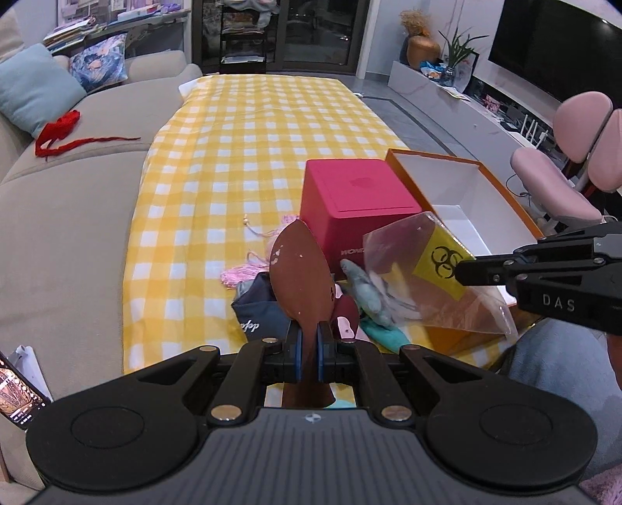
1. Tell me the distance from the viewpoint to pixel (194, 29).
Approx. 1.794 m
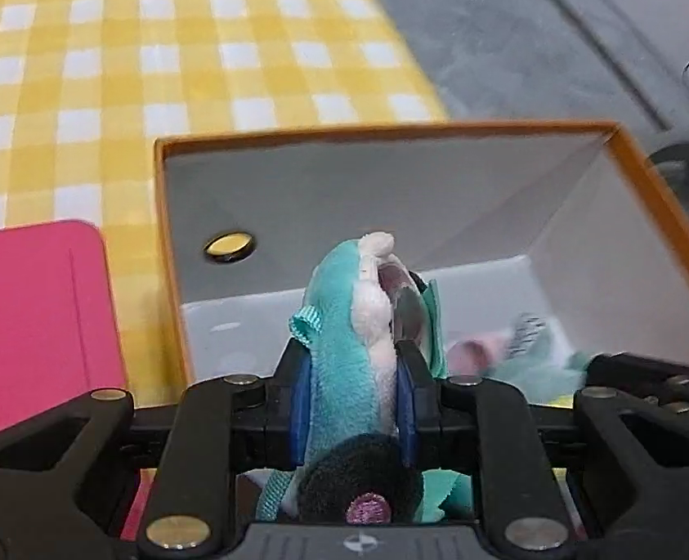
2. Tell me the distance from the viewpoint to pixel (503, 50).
Approx. 1.186 m
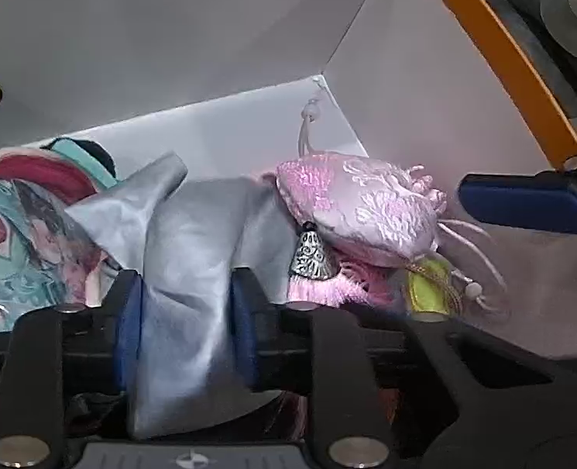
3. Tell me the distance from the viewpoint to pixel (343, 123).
Approx. 0.289 m
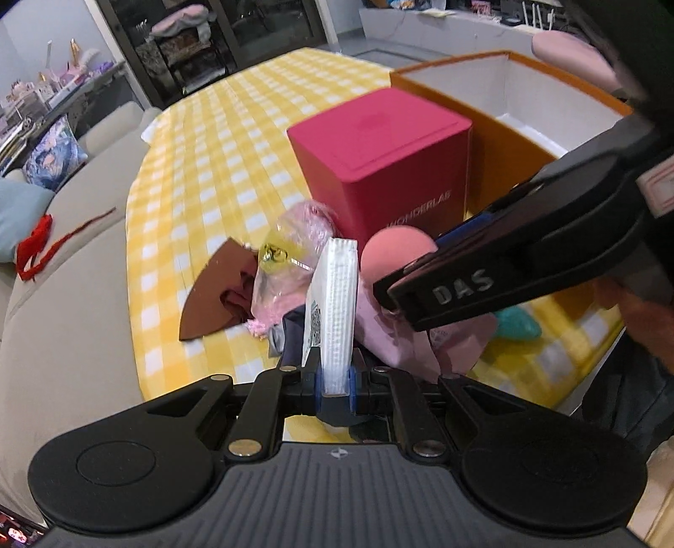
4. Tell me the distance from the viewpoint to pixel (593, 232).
Approx. 0.047 m
